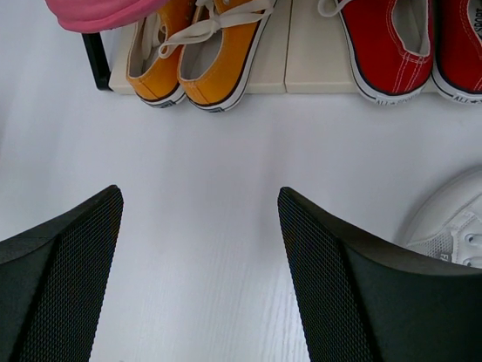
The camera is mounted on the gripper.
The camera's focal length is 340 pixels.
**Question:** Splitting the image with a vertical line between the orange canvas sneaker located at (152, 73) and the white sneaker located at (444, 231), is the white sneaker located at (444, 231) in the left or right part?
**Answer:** right

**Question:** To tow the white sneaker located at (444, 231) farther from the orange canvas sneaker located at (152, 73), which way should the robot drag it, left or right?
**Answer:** right

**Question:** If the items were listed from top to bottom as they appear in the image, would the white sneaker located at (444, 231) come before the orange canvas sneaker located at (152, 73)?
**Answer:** no

